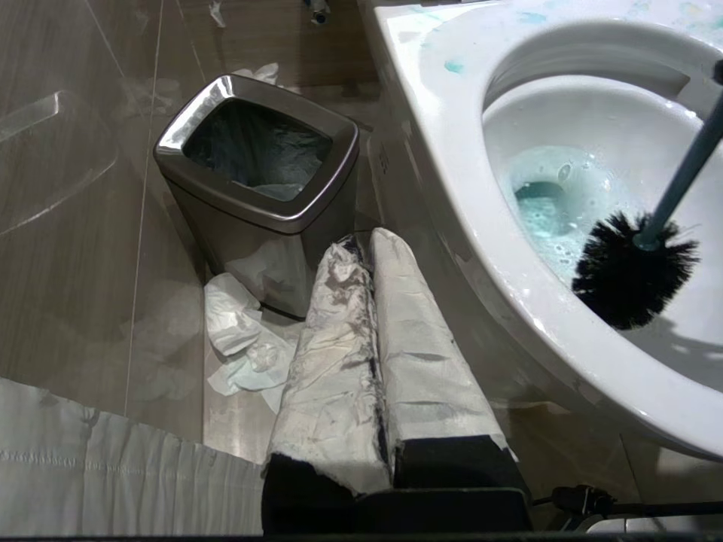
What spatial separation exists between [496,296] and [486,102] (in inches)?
9.37

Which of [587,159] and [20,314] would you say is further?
[587,159]

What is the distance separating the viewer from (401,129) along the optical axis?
49.6 cm

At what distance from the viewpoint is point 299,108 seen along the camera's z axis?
2.134ft

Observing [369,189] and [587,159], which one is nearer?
[587,159]

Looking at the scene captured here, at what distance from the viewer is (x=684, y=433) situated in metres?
0.340

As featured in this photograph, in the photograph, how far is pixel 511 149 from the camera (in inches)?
24.51

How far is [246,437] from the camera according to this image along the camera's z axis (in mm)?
746

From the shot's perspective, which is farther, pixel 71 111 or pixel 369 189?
pixel 369 189

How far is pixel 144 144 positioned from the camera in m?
0.622

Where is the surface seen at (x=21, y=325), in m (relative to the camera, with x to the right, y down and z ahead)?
(-0.242, 0.039, 0.334)

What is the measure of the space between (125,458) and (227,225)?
0.432 metres

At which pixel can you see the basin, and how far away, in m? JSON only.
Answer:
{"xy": [543, 207], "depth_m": 0.650}

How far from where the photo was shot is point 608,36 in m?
0.547

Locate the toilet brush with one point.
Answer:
[636, 274]

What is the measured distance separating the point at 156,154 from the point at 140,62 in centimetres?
13.9

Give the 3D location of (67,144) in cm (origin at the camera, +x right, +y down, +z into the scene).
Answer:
(-26.1, -11.3, 42.2)

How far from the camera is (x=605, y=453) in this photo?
2.462ft

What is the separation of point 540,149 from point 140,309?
0.522 meters
